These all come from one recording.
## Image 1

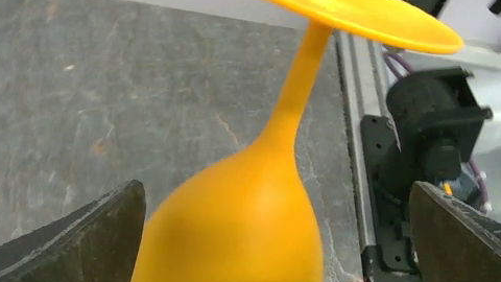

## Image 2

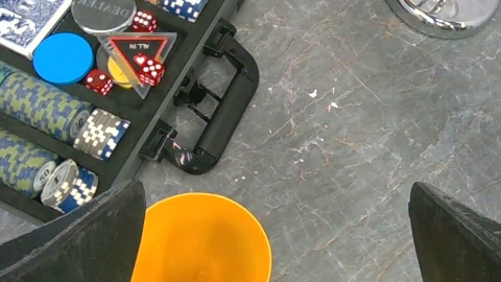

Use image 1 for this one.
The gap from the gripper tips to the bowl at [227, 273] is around 1.2 in.
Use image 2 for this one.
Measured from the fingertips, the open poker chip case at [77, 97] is 11.9 in away.
